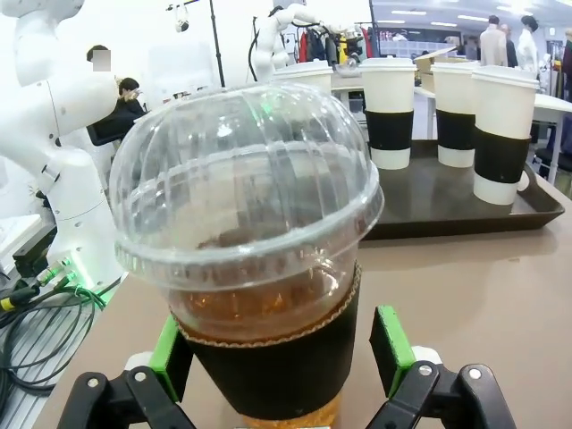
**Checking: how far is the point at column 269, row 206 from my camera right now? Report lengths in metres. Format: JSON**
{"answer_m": 0.078}

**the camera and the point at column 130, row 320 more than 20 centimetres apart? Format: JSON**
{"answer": true}

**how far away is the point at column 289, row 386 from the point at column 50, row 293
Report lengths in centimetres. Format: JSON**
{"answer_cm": 57.0}

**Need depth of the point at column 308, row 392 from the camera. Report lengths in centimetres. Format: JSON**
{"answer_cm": 11.6}

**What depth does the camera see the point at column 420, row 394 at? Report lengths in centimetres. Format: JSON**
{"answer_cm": 7.9}

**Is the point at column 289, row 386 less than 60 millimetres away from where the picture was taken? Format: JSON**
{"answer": false}

